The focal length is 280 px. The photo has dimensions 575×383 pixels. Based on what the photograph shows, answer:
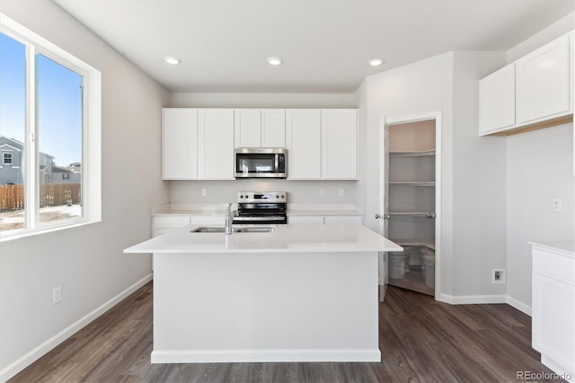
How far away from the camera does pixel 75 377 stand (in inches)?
71.9

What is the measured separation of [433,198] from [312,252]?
2262 mm

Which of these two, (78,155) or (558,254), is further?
(78,155)

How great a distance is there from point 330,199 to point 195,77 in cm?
255

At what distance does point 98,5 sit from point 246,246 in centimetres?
219

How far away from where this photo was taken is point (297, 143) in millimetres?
4055

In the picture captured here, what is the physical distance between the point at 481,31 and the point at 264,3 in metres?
1.97

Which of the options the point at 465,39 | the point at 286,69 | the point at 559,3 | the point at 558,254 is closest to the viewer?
the point at 558,254

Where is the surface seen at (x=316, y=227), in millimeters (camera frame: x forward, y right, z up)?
(2525, 261, -318)

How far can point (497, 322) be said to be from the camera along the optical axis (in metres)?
2.53

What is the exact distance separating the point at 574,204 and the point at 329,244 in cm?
209

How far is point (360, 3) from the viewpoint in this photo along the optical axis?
7.02 feet

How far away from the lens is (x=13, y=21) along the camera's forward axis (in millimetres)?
1847

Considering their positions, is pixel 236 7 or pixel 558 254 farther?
pixel 236 7

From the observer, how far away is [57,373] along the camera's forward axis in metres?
1.86

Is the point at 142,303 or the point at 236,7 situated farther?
the point at 142,303

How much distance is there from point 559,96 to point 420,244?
6.39ft

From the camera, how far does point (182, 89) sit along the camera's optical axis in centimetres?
417

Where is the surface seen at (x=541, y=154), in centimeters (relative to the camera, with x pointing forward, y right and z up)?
(255, 229, 34)

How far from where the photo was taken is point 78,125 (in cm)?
259

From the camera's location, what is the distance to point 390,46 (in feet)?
9.21

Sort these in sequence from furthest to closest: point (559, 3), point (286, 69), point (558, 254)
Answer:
point (286, 69) > point (559, 3) > point (558, 254)

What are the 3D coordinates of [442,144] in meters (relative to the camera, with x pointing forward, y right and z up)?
(3.00, 1.65, 0.50)
